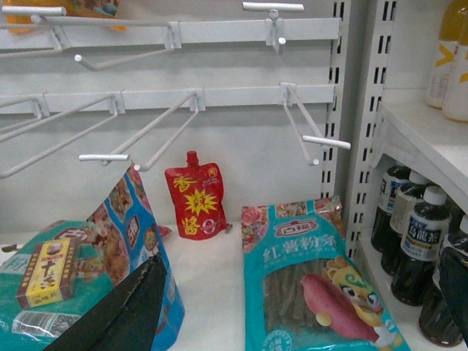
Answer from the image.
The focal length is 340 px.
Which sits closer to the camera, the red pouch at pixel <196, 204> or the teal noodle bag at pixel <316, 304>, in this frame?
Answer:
The teal noodle bag.
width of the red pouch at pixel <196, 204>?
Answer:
9.5 centimeters.
